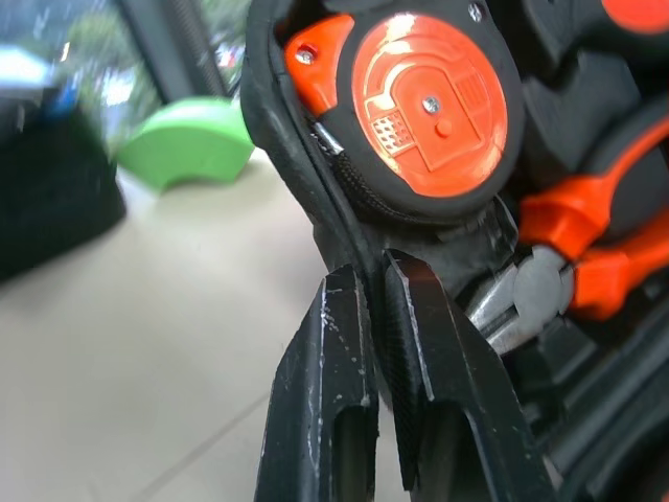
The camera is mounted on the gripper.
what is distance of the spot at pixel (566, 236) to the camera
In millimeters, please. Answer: About 115 mm.
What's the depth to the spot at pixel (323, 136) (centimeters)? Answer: About 9.1 cm.
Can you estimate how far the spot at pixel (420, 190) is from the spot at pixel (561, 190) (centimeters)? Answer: About 5.1 cm.
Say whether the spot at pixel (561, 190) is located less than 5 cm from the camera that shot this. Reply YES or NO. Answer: NO.
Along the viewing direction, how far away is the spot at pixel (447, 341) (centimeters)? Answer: About 6.5 cm.
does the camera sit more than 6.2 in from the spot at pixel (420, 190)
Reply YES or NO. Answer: NO.
